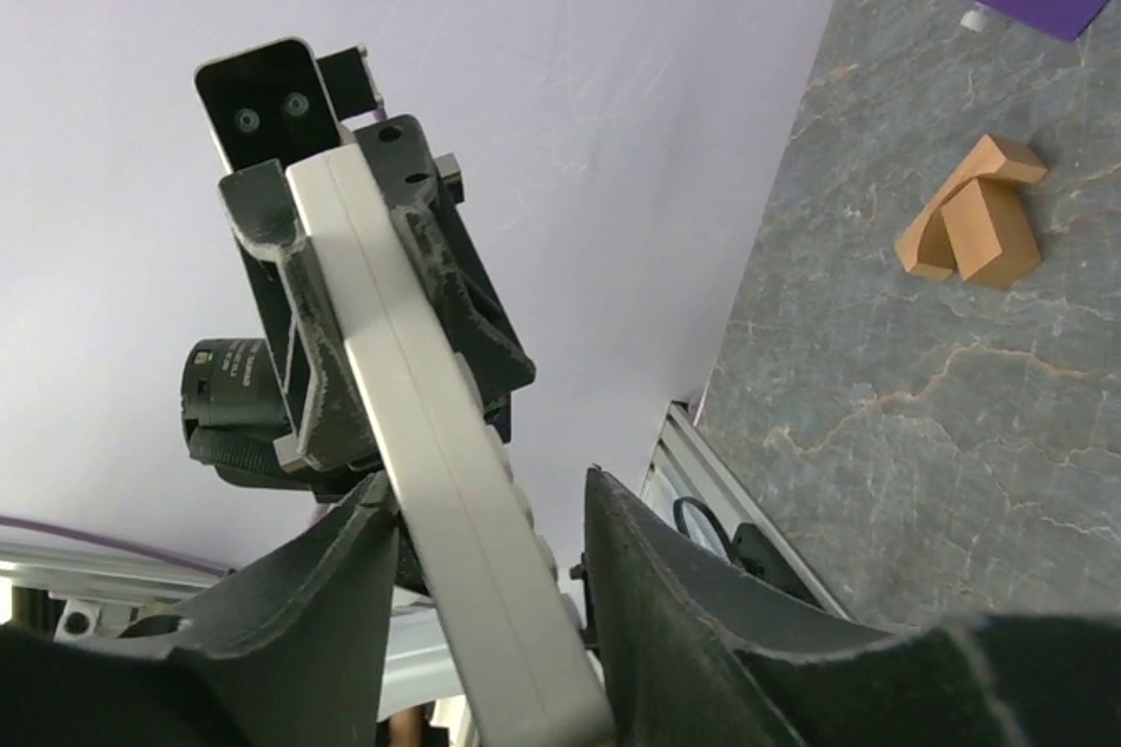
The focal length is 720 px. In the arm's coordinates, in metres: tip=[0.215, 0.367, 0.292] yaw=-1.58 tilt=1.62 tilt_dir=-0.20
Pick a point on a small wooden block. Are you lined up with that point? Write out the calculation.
Small wooden block: pixel (986, 218)
Spot straight below the gripper: right of the picture
Error right in the picture ≈ 0.016 m (as if seen from straight overhead; perspective puts the point's pixel left of the landing spot)
Error up in the picture ≈ 0.229 m
Picture right, in the arm's axes = (cos(yaw), sin(yaw)) = (cos(-1.58), sin(-1.58)) = (-0.009, -1.000)
Picture up, in the arm's axes = (-sin(yaw), cos(yaw)) = (1.000, -0.009)
Move = error right * picture right + error up * picture up = 0.016 * (-0.009, -1.000) + 0.229 * (1.000, -0.009) = (0.229, -0.018) m
New position = tip + move = (0.215, 0.367) + (0.229, -0.018) = (0.444, 0.349) m
Distance to move = sqrt(0.229^2 + (-0.018)^2) = 0.230 m
Lined up (within 0.02 m)? 0.230 >= 0.02, so no
